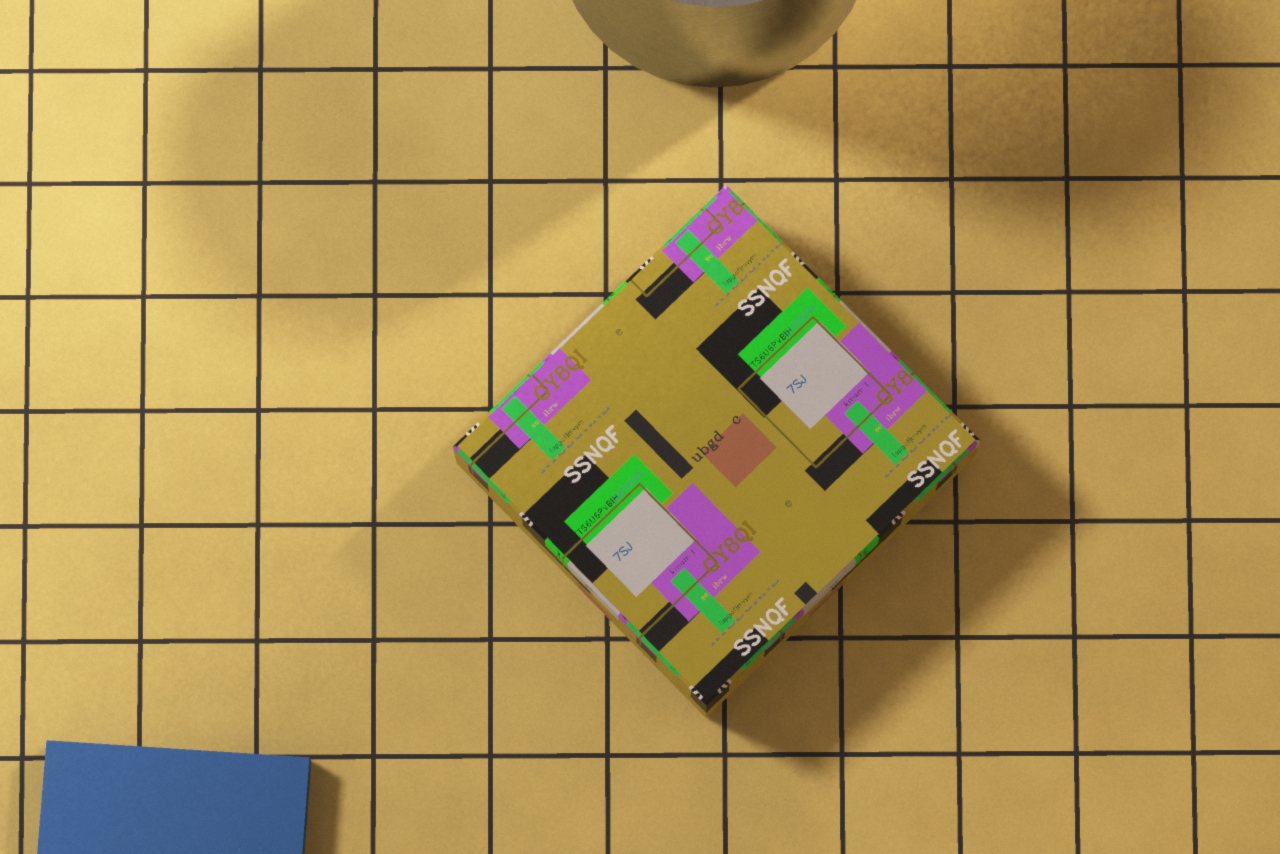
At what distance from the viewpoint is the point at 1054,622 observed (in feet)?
4.22

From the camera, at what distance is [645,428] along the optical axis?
4.151 feet

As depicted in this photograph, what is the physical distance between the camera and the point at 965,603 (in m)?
1.29

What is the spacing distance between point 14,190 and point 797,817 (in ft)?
0.75

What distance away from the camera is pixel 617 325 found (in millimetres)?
1269

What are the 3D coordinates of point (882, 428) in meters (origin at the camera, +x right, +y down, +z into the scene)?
(0.054, 0.000, 1.265)

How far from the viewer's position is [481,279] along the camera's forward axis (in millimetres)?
1298

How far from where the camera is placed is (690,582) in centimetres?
126.0

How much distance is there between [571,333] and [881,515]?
0.264ft

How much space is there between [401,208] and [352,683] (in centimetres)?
11.0

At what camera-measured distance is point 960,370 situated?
4.246 ft

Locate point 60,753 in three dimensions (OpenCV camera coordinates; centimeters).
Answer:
(-13.0, 7.3, 127.4)

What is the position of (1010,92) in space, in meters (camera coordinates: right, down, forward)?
(0.085, -0.077, 1.304)

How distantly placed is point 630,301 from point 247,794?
0.459 feet

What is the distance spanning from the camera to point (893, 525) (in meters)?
1.26

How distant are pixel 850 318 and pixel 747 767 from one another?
4.11 inches

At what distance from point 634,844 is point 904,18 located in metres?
0.20

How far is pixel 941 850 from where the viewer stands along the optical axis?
1.28 m
